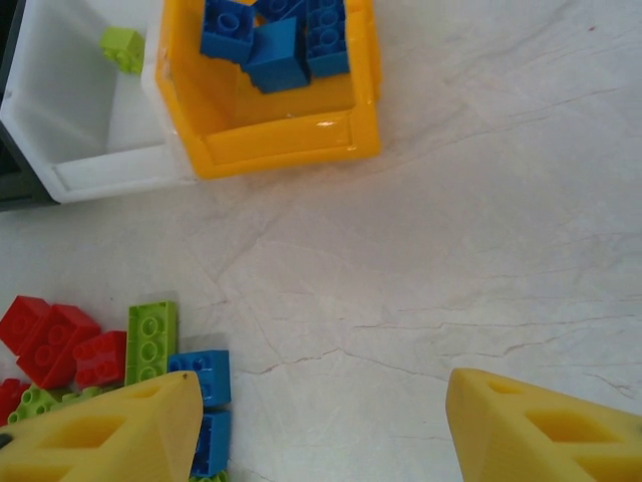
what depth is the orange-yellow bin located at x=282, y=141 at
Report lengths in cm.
About 23.5 centimeters.

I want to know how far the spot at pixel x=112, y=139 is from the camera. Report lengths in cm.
About 32.7 centimeters.

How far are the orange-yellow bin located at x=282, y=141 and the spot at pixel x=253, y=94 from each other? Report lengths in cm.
About 8.3 centimeters.

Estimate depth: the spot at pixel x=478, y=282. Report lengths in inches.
About 8.7 inches.

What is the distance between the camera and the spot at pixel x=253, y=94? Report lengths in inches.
About 11.6 inches.

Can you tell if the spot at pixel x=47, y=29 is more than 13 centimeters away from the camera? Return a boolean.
True

